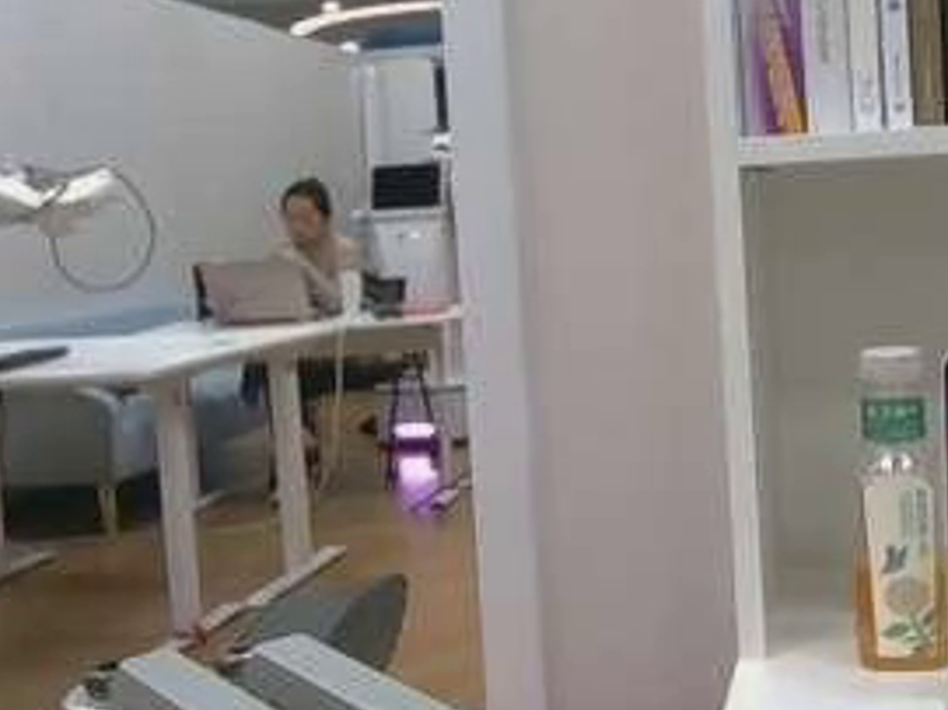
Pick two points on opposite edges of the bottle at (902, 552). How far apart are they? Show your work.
Real size ≈ 20.3 cm
Opposite edges: (902, 348), (902, 669)
Size in the image = 669 - 348 = 321 px
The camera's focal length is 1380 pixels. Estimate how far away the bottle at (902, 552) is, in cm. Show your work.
Distance from the camera = focal length · real size / size in the image = 1380 · 20.3 / 321 = 87.3 cm
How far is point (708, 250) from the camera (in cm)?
113.3
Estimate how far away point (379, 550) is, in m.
4.200
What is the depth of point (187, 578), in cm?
330.4
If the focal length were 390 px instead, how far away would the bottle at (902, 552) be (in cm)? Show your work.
Distance from the camera = focal length · real size / size in the image = 390 · 20.3 / 321 = 24.7 cm
